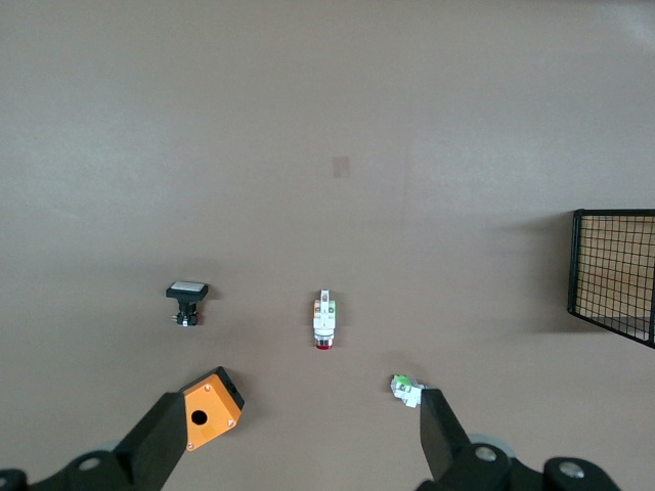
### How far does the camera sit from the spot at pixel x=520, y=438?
That's 614 millimetres.

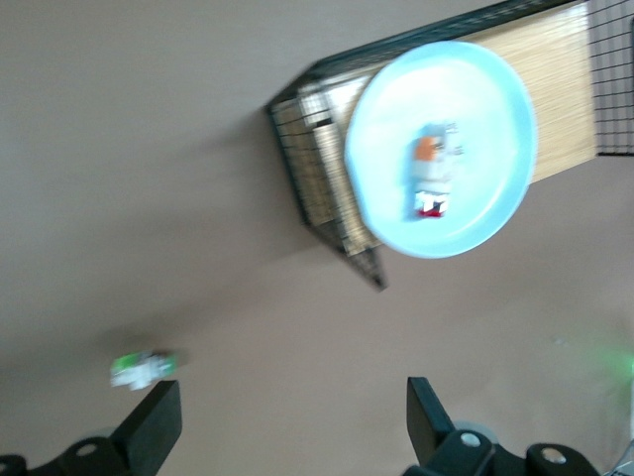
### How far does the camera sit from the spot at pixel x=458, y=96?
That's 343 millimetres.

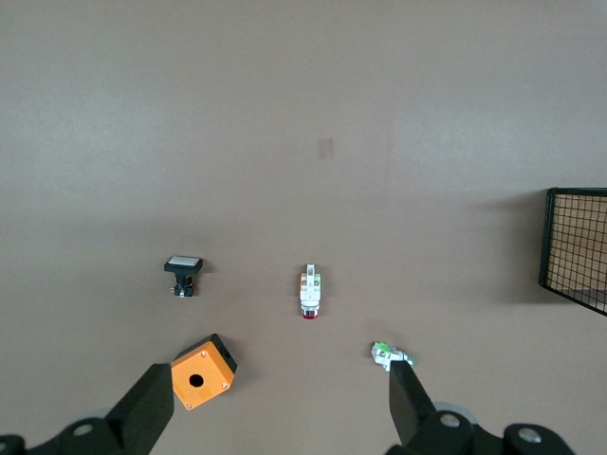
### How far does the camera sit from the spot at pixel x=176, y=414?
That's 623 millimetres.

